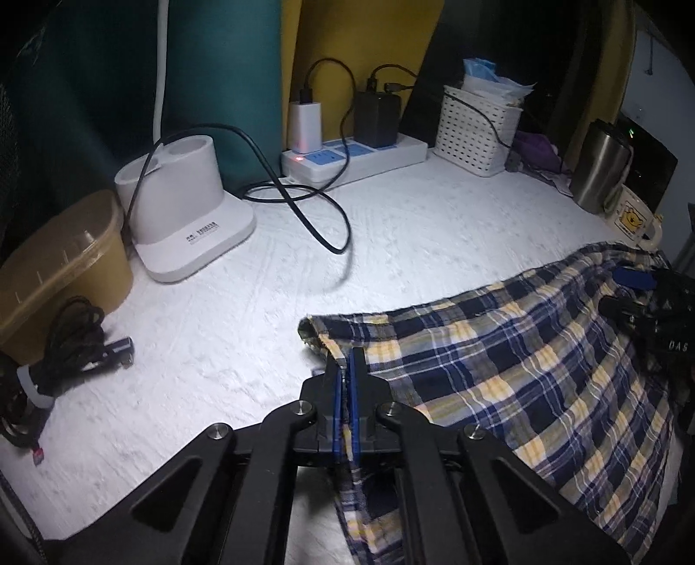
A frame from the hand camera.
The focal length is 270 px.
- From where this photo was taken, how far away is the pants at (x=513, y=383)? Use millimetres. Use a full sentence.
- In camera coordinates, the pants at (x=513, y=383) have a depth of 120 millimetres.
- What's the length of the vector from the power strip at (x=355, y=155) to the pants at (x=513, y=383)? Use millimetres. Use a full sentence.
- The real-world distance between the power strip at (x=355, y=155) and the pants at (x=513, y=383) is approximately 255 millimetres.
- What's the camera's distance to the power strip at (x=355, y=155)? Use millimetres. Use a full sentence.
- The power strip at (x=355, y=155) has a depth from the camera of 262 millimetres.
